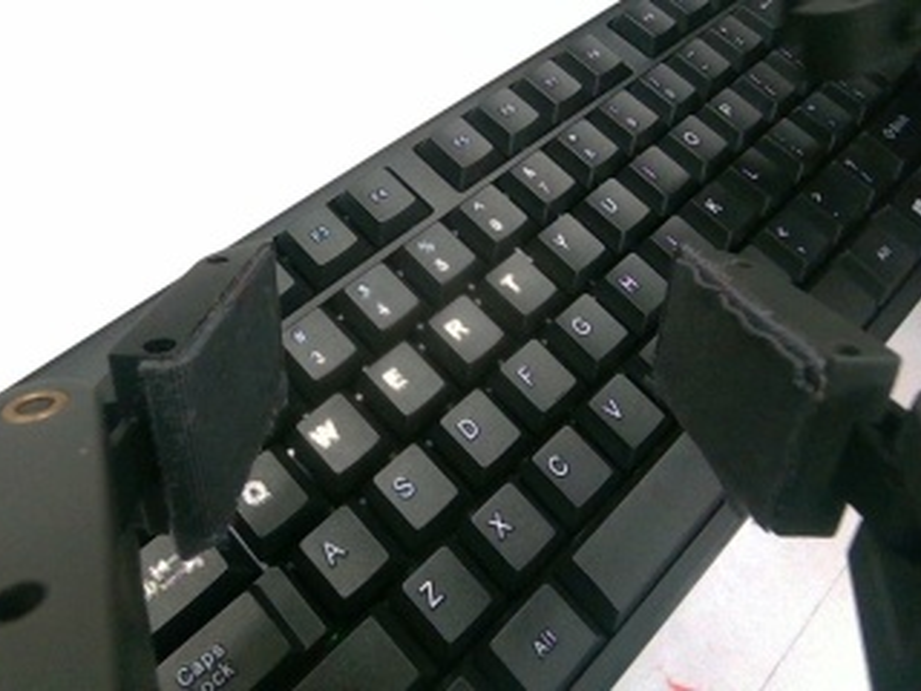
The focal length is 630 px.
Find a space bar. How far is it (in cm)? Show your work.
Position in the image: (625, 554)
Edge pixels: (618, 508), (674, 558)
Apparent size = √((674 - 618)² + (558 - 508)²) = 75 px
True size ≈ 1.5 cm
Depth = focal length · true size / apparent size = 630 · 1.5 / 75 = 12.6 cm
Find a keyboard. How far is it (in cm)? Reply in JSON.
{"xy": [490, 519], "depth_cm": 12.7}
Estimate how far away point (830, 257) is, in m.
0.172
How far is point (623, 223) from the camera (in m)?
0.162
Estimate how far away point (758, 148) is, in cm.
18.1
